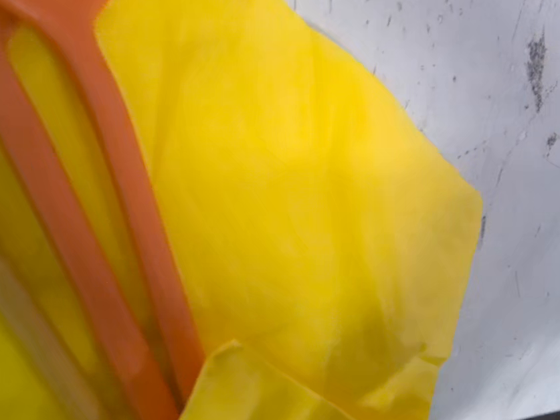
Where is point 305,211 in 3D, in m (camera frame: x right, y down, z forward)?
(0.007, 0.001, 0.120)

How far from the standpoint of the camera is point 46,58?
0.283 ft

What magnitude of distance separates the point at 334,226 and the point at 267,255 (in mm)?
23

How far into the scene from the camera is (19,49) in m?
0.084

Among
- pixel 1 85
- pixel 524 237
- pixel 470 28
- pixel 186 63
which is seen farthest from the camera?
pixel 524 237

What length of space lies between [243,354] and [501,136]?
0.138 metres

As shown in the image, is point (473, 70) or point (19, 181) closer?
point (19, 181)

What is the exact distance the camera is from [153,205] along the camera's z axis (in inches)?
3.74

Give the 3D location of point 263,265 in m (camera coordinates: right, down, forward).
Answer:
(-0.004, 0.014, 0.114)

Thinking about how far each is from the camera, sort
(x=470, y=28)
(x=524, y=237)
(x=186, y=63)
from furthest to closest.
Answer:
(x=524, y=237) > (x=470, y=28) > (x=186, y=63)

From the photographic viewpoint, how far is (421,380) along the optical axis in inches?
5.97

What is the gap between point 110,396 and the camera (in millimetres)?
94

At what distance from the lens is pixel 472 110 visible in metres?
0.170

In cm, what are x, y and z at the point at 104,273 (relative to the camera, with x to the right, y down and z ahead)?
(-3.4, 1.2, 9.0)

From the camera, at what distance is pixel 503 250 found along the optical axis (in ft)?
0.618

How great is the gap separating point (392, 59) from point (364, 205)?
4.5cm

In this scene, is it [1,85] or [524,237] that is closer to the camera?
[1,85]

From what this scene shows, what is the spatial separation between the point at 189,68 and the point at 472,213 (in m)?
0.118

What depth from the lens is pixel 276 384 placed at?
4.36 inches

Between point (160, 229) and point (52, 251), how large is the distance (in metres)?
0.021

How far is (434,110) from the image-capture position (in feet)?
0.515

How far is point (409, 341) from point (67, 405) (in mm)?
104

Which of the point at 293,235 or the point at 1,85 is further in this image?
the point at 293,235
